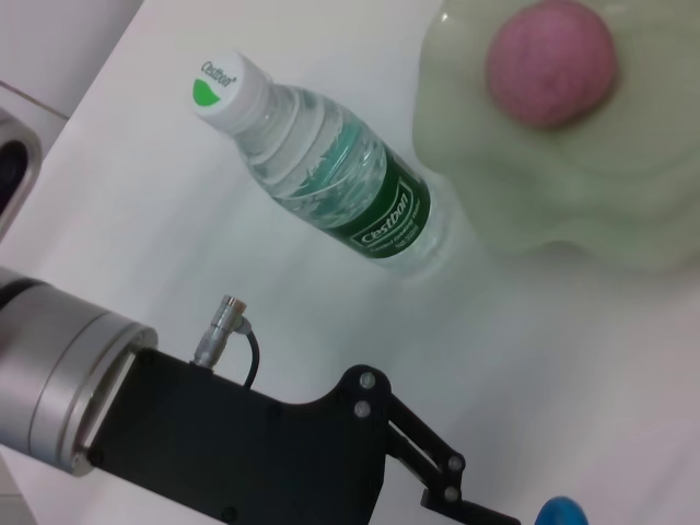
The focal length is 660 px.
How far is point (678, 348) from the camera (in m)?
0.32
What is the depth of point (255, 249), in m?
0.48
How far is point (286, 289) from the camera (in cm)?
45.5
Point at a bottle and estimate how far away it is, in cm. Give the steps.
Position in the image: (328, 181)
Edge pixels: (283, 207), (352, 111)
Size in pixels = sqrt((352 - 283)^2 + (207 - 111)^2) = 118 px
Physical size: about 5.8 cm
Distance = focal length * physical size / size in pixels = 660 * 5.8 / 118 = 32.4 cm
